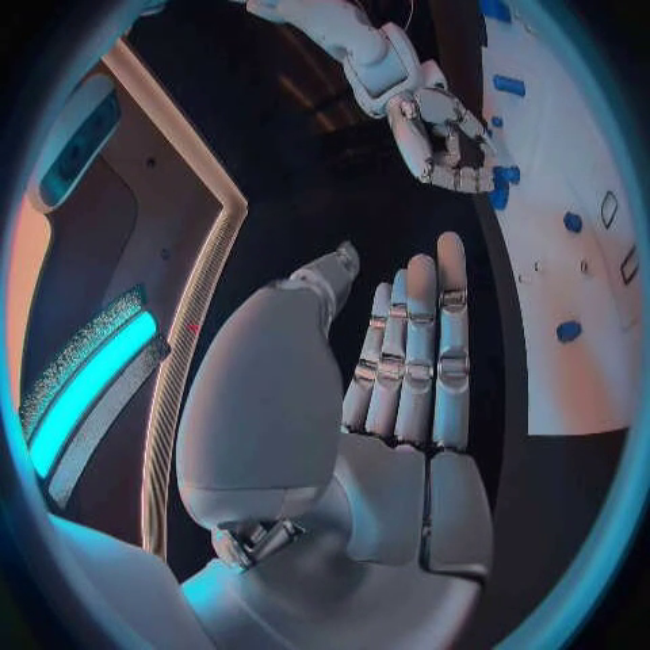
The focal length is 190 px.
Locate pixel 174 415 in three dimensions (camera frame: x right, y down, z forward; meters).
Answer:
(-1.302, 0.631, 1.147)

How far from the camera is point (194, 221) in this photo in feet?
3.956

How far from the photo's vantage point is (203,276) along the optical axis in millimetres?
1315

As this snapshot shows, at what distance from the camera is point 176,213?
1.068 m

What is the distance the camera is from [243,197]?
1483 millimetres

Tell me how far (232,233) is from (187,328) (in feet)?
2.556

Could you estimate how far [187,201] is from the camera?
112.0 centimetres

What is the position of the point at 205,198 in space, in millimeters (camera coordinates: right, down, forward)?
(-1062, -876, 1242)

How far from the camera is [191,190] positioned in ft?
3.693

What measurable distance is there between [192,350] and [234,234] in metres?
0.903

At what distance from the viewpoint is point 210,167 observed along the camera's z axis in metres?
1.179

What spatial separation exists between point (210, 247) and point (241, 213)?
0.407 m

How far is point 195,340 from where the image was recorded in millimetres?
1298

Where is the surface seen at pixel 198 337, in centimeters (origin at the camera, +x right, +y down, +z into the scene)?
(-108.6, 10.1, 131.4)

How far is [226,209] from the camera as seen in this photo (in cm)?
139.8

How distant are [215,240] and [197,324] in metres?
0.603
